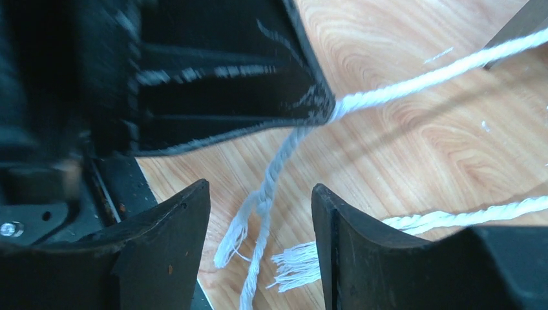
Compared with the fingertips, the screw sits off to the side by six inches left.
